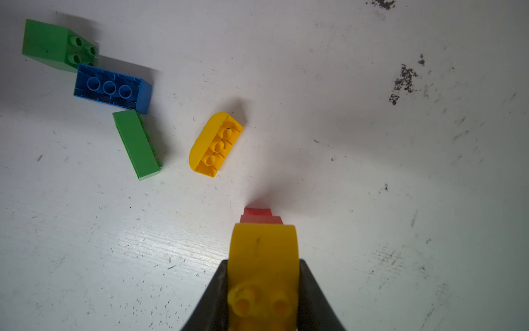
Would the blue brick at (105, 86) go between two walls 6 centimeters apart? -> Yes.
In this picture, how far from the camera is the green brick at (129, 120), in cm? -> Looks like 18.4 centimeters.
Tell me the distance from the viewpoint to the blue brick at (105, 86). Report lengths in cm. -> The camera is 19.1 centimeters from the blue brick at (105, 86).
